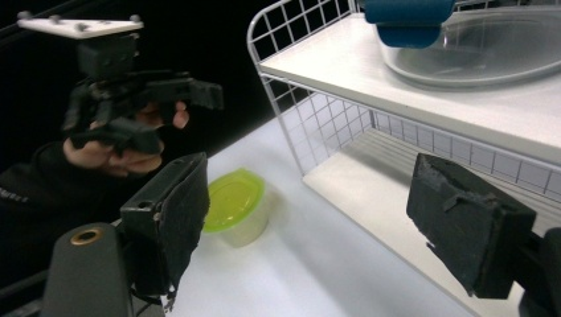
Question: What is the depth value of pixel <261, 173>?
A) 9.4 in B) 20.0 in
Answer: B

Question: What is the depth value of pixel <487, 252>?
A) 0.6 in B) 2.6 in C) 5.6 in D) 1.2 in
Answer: B

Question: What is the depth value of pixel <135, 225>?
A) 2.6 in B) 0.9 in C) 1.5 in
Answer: A

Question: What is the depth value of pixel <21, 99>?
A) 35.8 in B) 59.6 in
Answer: A

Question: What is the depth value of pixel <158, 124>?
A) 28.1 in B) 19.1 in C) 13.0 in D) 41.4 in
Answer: C

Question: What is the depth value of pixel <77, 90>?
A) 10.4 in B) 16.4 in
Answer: A

